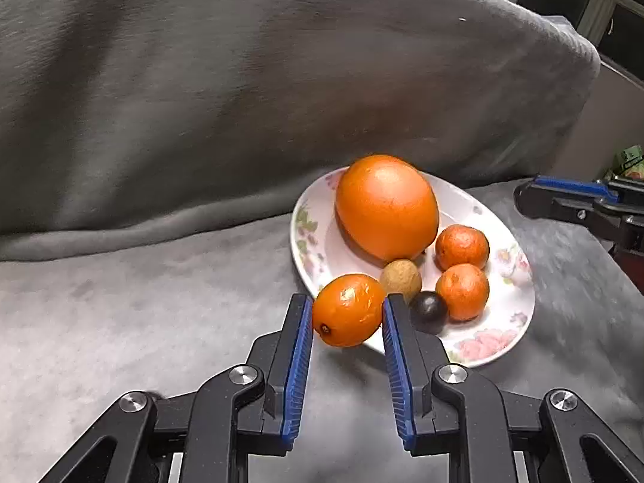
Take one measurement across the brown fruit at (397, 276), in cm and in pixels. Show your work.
Actual size ≈ 2.7 cm
Edge pixels: (382, 271), (421, 286)
Size in the image = sqrt((421 - 382)^2 + (286 - 271)^2) = 42 px
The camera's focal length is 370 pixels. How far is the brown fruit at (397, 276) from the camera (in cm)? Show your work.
Depth = focal length * actual size / size in the image = 370 * 2.7 / 42 = 23.8 cm
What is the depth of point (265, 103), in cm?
20.4
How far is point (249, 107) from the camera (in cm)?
19.9
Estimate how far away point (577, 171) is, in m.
0.56
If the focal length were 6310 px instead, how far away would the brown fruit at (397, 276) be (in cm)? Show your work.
Depth = focal length * actual size / size in the image = 6310 * 2.7 / 42 = 405.6 cm
